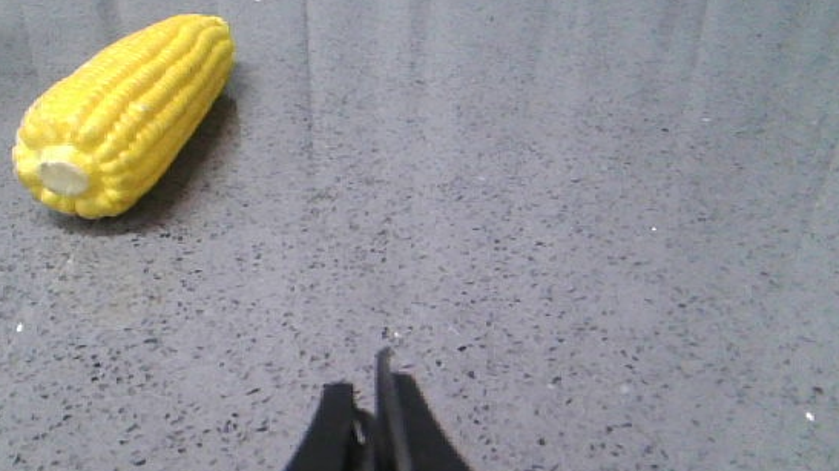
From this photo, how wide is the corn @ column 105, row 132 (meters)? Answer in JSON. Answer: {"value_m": 0.051}
